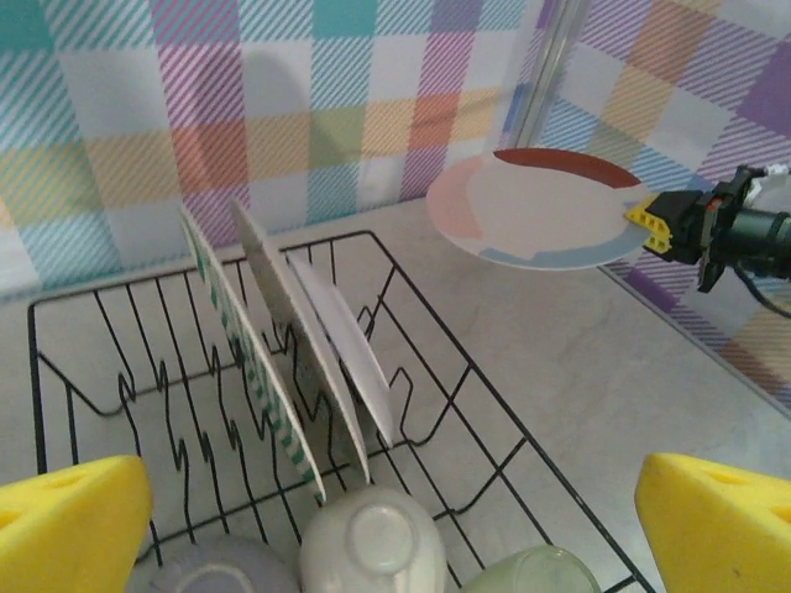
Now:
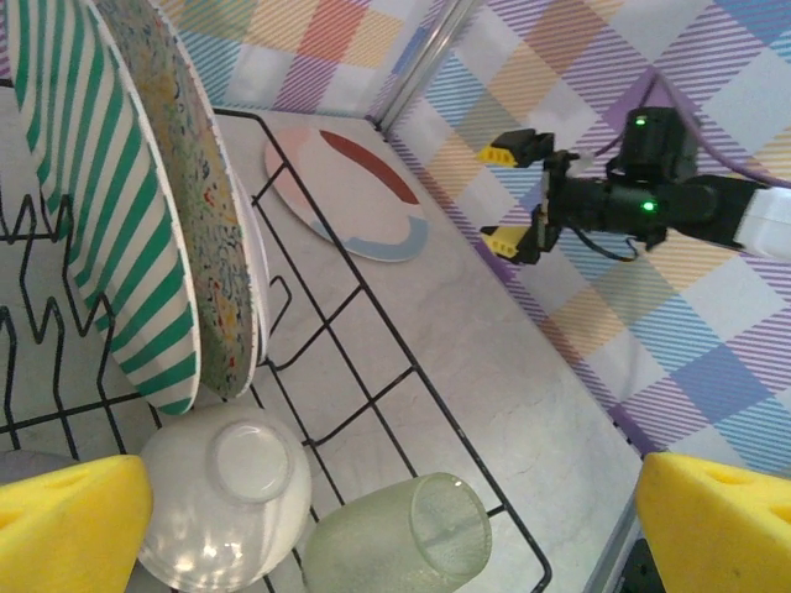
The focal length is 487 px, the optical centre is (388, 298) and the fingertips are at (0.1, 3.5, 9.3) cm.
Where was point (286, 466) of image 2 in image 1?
[411, 541]
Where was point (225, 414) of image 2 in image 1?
[362, 497]
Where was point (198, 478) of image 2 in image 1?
[342, 554]
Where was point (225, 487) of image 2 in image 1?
[360, 562]
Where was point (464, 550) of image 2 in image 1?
out of view
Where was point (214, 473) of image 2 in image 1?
[351, 550]
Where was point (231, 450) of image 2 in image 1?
[364, 529]
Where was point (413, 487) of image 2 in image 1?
[514, 563]
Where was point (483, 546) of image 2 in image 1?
out of view
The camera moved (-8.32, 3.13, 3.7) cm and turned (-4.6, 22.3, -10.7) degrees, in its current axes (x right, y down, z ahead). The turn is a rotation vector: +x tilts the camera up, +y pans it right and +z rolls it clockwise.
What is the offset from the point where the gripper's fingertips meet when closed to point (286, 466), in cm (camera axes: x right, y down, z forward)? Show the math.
In image 1: (411, 541)
Lens distortion: small
Without the rotation = (411, 541) rotated by (4.6, -22.3, 10.7) degrees = (173, 492)
Shift in x = 173 - 286 = -113 px
Pixels from centre = 173 - 388 = -215 px
Depth = (focal length * move right - pixels from centre * move ahead) / shift = (487 * (-8.32) - (-215) * 3.7) / (-113) = (-4051.84 - (-795.5)) / (-113) = -3256.34 / (-113) = 28.8 cm
Right of the camera = (x - centre x) * depth / focal length = (286 - 388) * 28.8 / 487 = -6.0 cm
Down from the camera = (y - centre y) * depth / focal length = (466 - 298) * 28.8 / 487 = 9.9 cm
From the fingertips = (right, down, depth) - fingertips = (-6.0, 9.9, 28.8) - (0.1, 3.5, 9.3) = (-6.1, 6.4, 19.5) cm
If I closed now, would that point be between the fingertips? no
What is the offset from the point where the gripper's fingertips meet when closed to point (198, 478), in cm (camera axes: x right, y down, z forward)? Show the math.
In image 1: (342, 554)
Lens distortion: small
Without the rotation = (342, 554) rotated by (4.6, -22.3, 10.7) degrees = (89, 505)
Shift in x = 89 - 198 = -109 px
Pixels from centre = 89 - 388 = -299 px
Depth = (focal length * move right - pixels from centre * move ahead) / shift = (487 * (-8.32) - (-299) * 3.7) / (-109) = (-4051.84 - (-1106.3)) / (-109) = -2945.54 / (-109) = 27.0 cm
Right of the camera = (x - centre x) * depth / focal length = (198 - 388) * 27.0 / 487 = -10.5 cm
Down from the camera = (y - centre y) * depth / focal length = (478 - 298) * 27.0 / 487 = 10.0 cm
From the fingertips = (right, down, depth) - fingertips = (-10.5, 10.0, 27.0) - (0.1, 3.5, 9.3) = (-10.6, 6.5, 17.7) cm
If I closed now, would that point be between the fingertips? no
